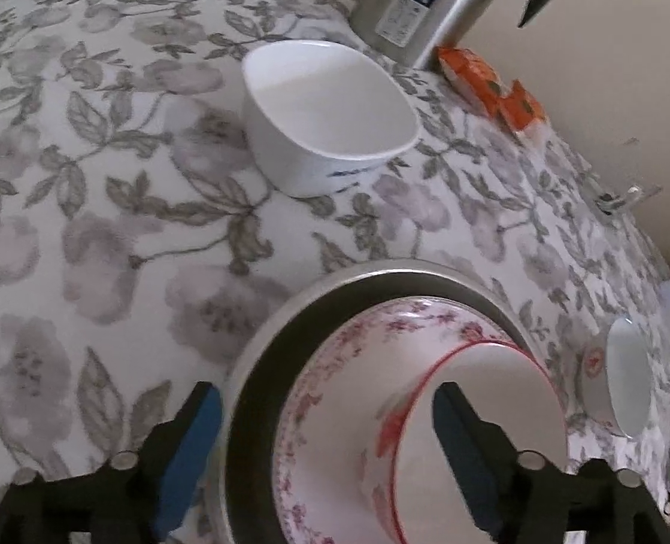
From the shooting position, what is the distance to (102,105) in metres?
0.211

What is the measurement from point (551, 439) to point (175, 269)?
22.7 centimetres

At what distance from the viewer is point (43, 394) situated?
0.457 feet

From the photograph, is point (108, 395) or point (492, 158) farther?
point (492, 158)

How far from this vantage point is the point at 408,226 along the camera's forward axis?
0.860ft

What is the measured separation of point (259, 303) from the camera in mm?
204

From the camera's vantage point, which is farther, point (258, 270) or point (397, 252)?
point (397, 252)

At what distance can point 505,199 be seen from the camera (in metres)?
0.332

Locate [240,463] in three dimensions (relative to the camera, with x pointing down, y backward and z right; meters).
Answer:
(0.082, -0.139, -0.041)

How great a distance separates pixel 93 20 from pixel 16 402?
1.134 feet

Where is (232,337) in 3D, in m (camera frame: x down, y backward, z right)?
(0.035, -0.192, -0.055)

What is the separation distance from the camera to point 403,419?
125 mm

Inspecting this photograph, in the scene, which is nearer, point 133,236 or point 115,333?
point 115,333

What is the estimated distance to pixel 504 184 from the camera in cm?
34.1

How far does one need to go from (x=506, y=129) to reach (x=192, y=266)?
388 mm

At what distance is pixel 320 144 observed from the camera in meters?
0.266

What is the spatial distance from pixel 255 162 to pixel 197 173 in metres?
0.040
